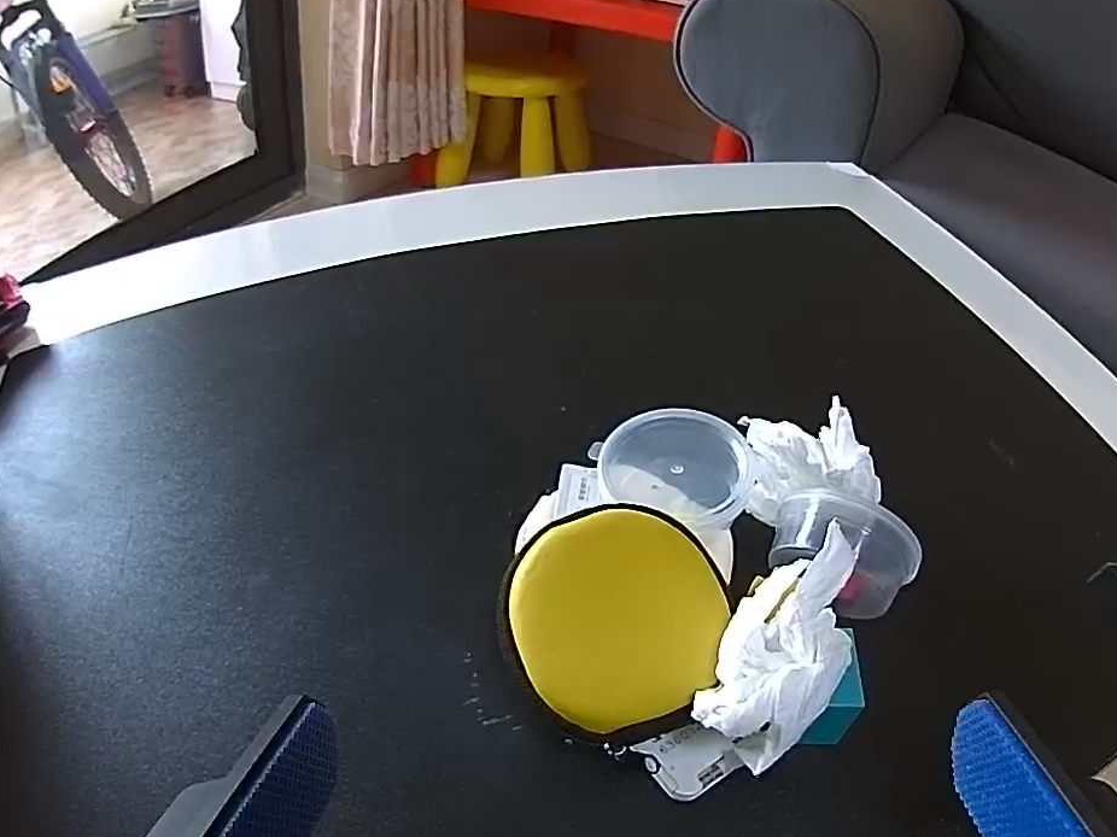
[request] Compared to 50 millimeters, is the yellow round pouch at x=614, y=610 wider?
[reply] yes
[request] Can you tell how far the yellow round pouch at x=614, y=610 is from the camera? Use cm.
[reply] 22.7 centimeters
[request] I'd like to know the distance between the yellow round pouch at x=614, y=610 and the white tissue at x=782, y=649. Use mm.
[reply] 53 millimeters
